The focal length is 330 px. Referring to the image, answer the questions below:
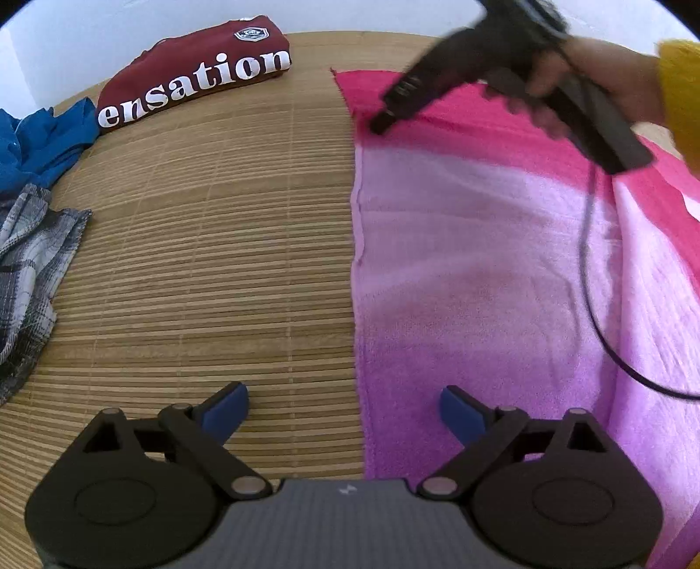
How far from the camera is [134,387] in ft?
0.53

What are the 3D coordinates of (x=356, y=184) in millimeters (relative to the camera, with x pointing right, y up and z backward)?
(9, 94, -233)

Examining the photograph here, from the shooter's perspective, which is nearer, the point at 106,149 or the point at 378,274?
the point at 378,274

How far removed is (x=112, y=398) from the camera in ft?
0.51

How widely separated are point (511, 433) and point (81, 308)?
268mm

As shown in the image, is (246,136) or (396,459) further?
(246,136)

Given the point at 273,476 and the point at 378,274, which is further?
the point at 378,274

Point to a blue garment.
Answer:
[39, 144]

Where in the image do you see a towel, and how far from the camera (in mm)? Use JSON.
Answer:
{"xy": [481, 245], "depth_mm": 206}

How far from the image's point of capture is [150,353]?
6.70 inches

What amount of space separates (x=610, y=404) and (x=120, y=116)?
0.58m

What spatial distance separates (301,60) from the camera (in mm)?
374

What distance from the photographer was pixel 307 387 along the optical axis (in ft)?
0.54

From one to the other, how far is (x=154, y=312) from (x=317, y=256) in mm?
112

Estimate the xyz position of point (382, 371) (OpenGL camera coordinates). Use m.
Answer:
(0.019, -0.032, -0.166)

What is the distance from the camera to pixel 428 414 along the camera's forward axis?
0.15 meters

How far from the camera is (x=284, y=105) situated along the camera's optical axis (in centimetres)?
30.0

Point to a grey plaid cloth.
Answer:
(26, 271)

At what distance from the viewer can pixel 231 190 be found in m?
0.23

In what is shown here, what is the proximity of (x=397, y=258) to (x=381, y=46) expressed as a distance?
0.47 metres

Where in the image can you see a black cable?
(585,274)

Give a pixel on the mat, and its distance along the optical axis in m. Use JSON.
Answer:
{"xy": [210, 262], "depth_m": 0.200}

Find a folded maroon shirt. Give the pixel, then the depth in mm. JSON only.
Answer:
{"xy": [196, 74], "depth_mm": 290}
